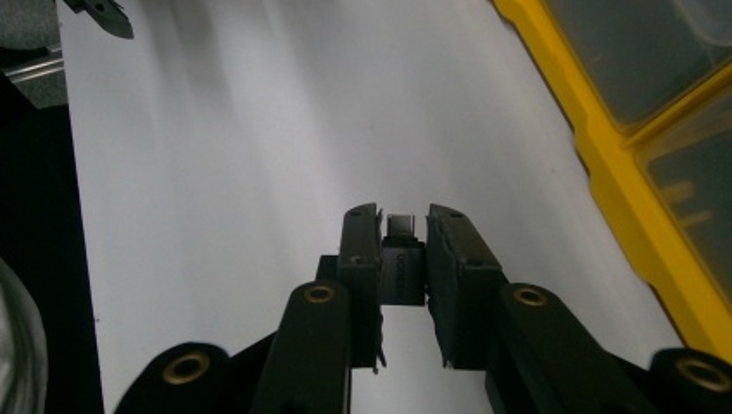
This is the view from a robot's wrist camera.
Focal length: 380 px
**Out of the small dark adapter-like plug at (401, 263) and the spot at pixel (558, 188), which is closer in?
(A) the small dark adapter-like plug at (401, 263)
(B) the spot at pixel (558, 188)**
A

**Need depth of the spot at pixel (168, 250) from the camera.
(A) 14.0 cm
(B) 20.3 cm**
B

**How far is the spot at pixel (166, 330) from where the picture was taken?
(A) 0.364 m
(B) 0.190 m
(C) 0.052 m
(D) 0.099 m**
B

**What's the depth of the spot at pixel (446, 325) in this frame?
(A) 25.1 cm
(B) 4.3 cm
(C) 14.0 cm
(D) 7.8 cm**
D

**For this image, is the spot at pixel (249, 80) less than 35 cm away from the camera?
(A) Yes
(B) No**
A

